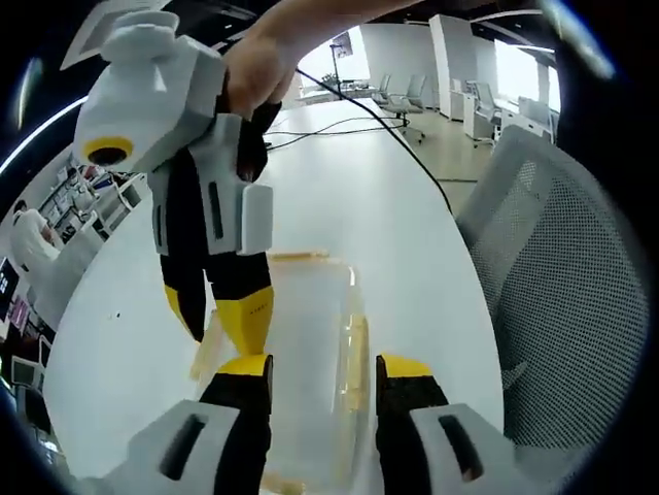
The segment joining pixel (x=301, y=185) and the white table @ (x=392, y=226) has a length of 22 cm.
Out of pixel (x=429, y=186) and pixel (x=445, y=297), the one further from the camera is pixel (x=429, y=186).
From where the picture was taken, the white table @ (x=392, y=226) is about 30 cm away.
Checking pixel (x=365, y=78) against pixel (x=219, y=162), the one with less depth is pixel (x=219, y=162).
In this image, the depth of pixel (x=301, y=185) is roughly 43 cm.
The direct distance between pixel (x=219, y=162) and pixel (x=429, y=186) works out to 37 cm.
